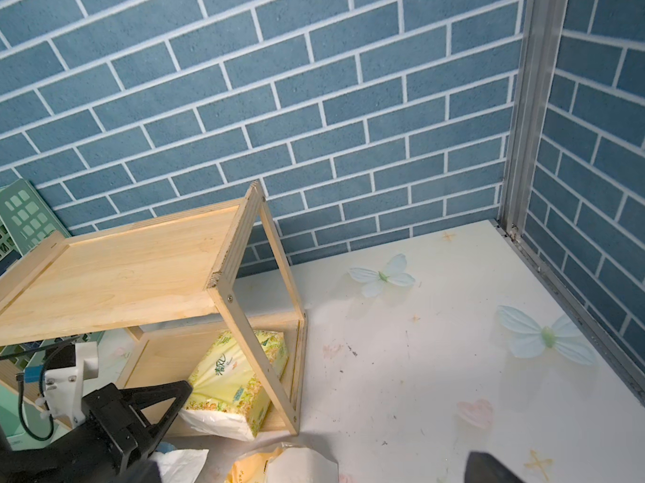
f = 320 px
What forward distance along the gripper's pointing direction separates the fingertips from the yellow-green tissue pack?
about 198 mm
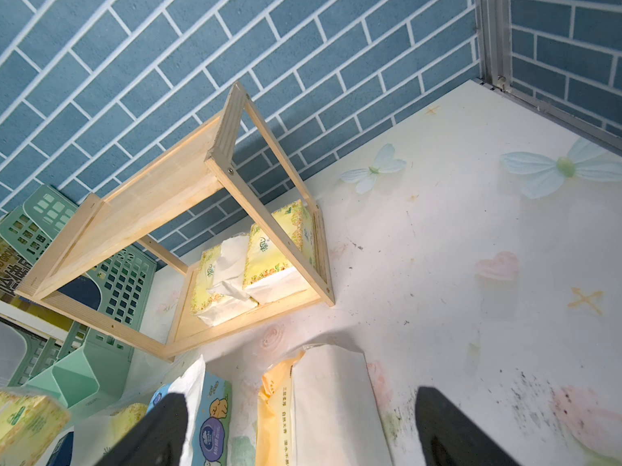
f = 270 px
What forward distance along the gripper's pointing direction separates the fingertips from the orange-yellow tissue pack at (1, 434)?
about 85 mm
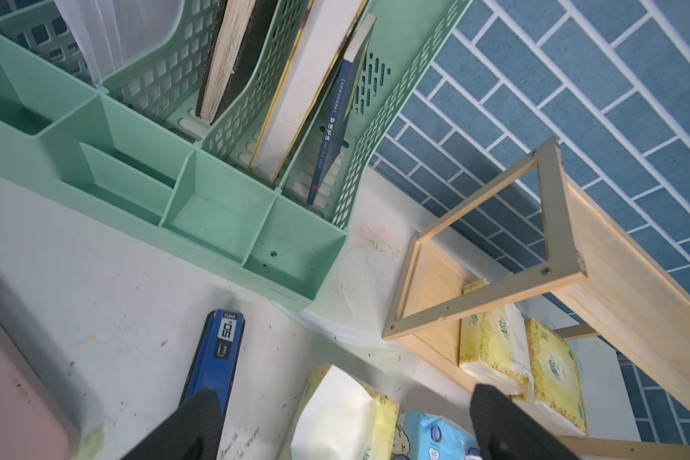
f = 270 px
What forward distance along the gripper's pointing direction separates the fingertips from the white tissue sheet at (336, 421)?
about 83 mm
